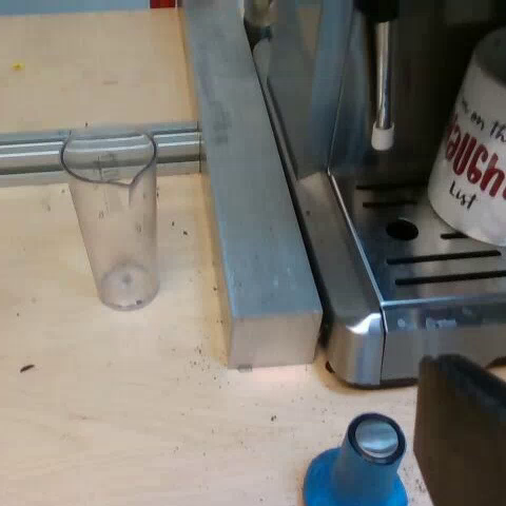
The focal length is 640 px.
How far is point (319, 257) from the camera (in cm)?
36.9
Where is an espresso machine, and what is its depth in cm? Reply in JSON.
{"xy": [335, 127], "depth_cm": 39.4}
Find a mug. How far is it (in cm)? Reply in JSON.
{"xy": [478, 148], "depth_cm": 33.5}
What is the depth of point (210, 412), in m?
0.359
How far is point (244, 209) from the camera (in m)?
0.399
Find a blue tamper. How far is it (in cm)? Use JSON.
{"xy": [362, 464], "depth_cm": 26.7}
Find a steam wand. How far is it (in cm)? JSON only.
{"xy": [381, 74], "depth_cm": 35.9}
